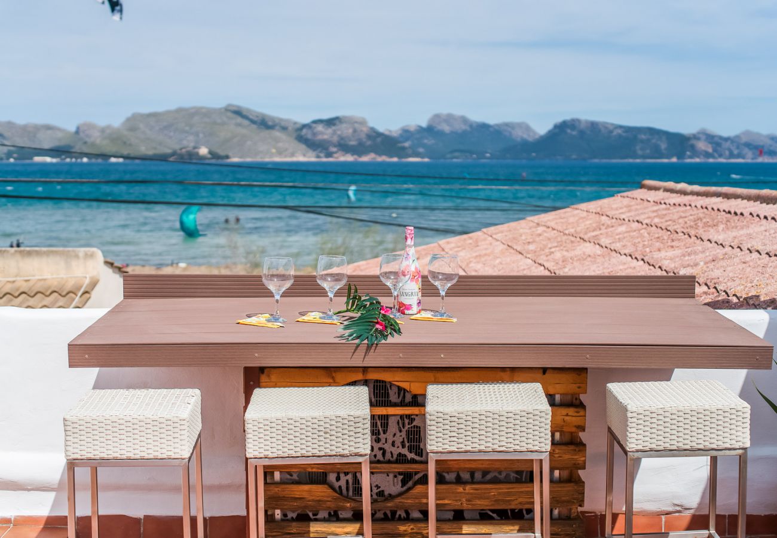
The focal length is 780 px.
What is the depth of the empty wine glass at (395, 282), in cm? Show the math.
Endpoints: (394, 253), (394, 318)
Real span ≈ 18.8 cm
Span in pixels = 318 - 253 = 65 px
Depth = focal length · real span / span in pixels = 780 · 18.8 / 65 = 225.6 cm
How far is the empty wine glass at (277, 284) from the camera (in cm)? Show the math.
Endpoints: (279, 256), (274, 322)
Real span ≈ 18.4 cm
Span in pixels = √((279 - 274)² + (322 - 256)²) = 66 px
Depth = focal length · real span / span in pixels = 780 · 18.4 / 66 = 217.5 cm
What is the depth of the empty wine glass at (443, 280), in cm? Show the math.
Endpoints: (443, 253), (443, 317)
Real span ≈ 18.3 cm
Span in pixels = 317 - 253 = 64 px
Depth = focal length · real span / span in pixels = 780 · 18.3 / 64 = 223.0 cm
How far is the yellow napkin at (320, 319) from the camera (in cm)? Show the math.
Endpoints: (296, 319), (341, 322)
Real span ≈ 12.6 cm
Span in pixels = √((341 - 296)² + (322 - 319)²) = 45 px
Depth = focal length · real span / span in pixels = 780 · 12.6 / 45 = 218.4 cm
